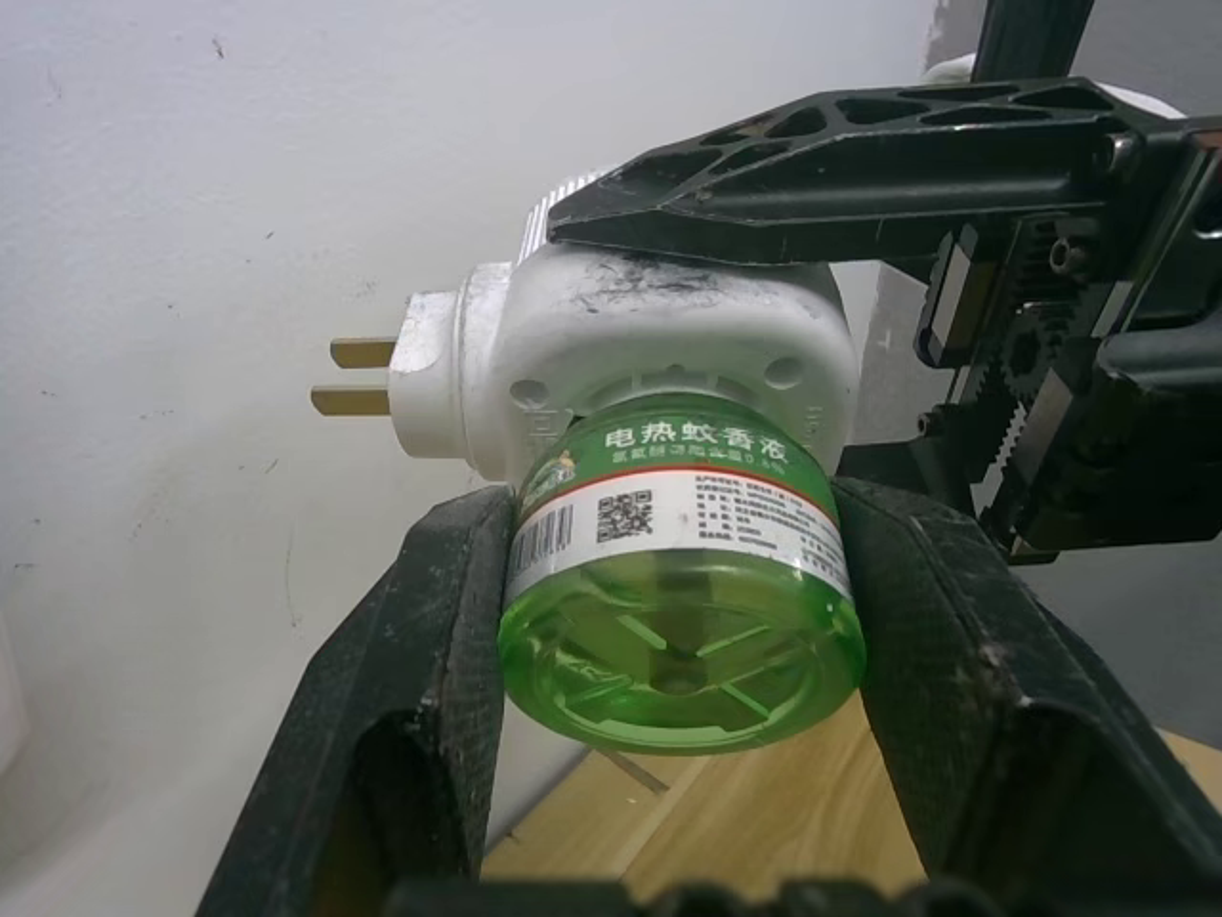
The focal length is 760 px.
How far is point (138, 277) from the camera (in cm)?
20.9
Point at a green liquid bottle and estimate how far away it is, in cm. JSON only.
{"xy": [680, 612], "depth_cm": 7.5}
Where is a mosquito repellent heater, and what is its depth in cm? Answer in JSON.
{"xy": [659, 346], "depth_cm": 9.1}
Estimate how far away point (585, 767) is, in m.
0.364
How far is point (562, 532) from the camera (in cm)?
7.7
